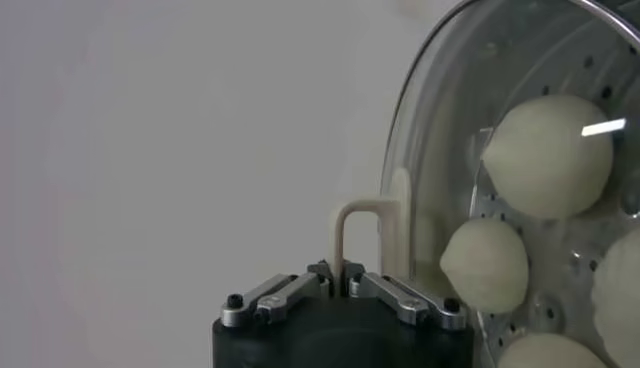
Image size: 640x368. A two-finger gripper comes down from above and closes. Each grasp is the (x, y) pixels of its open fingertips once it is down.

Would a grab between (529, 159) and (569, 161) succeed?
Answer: No

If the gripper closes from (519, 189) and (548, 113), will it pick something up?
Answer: No

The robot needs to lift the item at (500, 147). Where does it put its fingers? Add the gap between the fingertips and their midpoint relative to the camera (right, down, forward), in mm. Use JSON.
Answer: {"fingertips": [[514, 213], [554, 84]], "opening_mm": 87, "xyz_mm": [139, -21, 214]}

